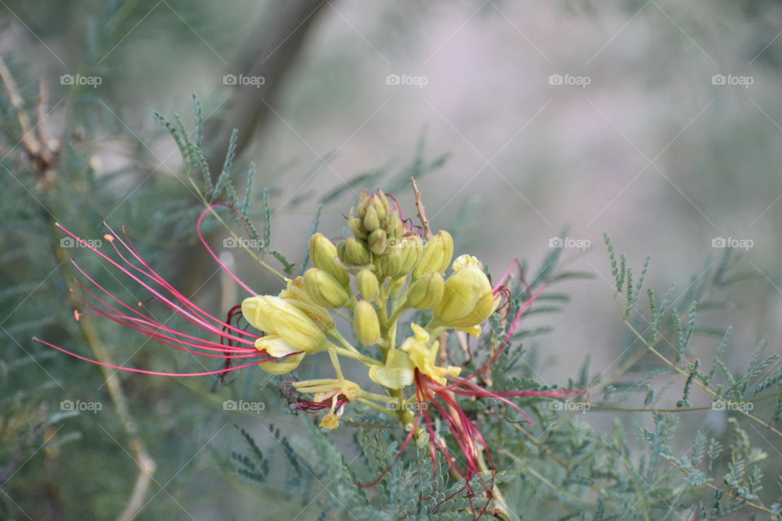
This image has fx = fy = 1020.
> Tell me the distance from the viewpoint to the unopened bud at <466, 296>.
Somewhere near 13.1 inches.
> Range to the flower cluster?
12.9 inches or so.
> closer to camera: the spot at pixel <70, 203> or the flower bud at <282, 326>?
It's the flower bud at <282, 326>.
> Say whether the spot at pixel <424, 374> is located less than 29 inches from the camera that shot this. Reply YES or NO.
YES
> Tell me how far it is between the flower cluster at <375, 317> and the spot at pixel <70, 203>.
Best guess: 8.2 inches.
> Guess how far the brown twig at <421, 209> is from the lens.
Maybe 14.1 inches.
